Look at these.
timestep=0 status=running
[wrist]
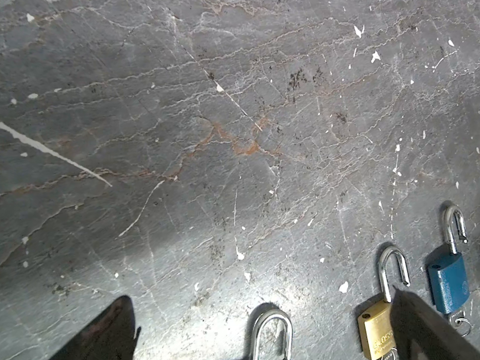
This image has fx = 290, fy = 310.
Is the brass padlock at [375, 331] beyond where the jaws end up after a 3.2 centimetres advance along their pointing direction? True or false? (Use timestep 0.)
true
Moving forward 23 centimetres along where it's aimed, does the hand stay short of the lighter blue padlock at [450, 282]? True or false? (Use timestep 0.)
false
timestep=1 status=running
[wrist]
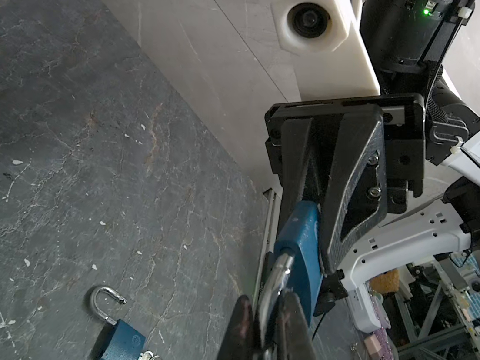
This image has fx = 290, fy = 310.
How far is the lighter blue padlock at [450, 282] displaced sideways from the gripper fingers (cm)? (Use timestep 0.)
15.1 right
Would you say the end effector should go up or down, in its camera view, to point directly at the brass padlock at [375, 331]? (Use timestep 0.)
down
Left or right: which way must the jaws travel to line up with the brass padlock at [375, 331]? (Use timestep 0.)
right
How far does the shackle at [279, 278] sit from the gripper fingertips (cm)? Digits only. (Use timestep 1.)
1.2
